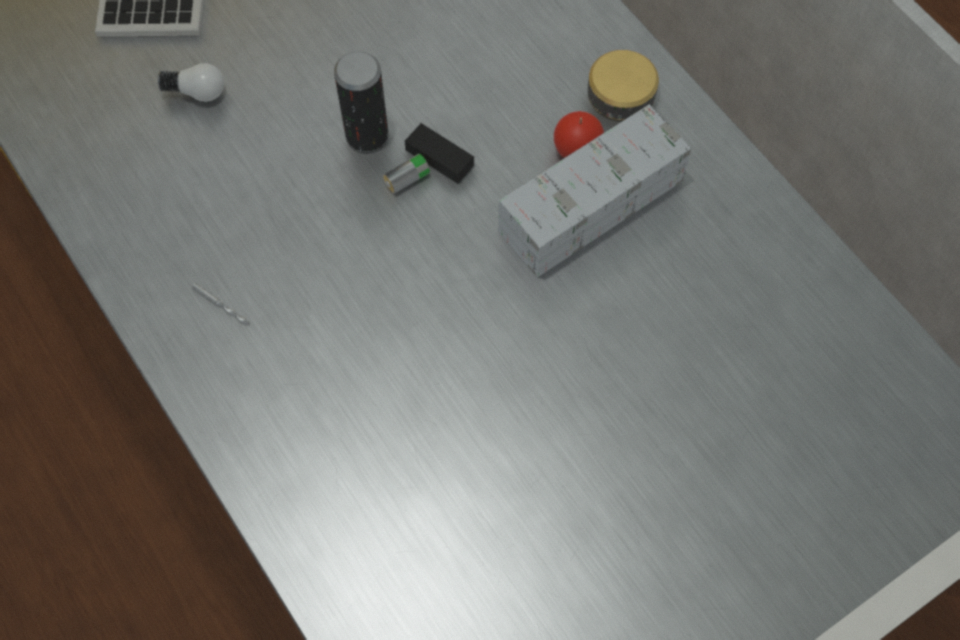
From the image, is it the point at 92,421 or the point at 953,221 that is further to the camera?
the point at 92,421

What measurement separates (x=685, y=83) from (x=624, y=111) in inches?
3.99

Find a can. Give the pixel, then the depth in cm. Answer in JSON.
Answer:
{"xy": [622, 84], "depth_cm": 150.4}

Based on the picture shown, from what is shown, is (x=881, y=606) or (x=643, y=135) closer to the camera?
(x=881, y=606)

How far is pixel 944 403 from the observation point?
1.365 meters

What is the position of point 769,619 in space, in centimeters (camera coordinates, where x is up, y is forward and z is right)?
(-30.4, 126.5, 29.4)

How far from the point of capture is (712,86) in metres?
1.866

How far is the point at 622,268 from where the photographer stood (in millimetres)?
1437

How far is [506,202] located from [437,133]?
0.515 ft

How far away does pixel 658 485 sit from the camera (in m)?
1.326

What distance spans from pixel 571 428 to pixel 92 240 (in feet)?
1.967

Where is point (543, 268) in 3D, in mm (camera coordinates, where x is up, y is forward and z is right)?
(59, 1421, 72)

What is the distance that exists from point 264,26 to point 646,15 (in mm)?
637

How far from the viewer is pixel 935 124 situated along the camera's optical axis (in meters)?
1.469

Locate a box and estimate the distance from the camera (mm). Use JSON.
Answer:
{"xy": [592, 190], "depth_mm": 1397}

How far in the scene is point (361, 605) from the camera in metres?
1.273

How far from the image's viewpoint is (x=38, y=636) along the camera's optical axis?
2.150m

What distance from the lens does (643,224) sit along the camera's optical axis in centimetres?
146.1
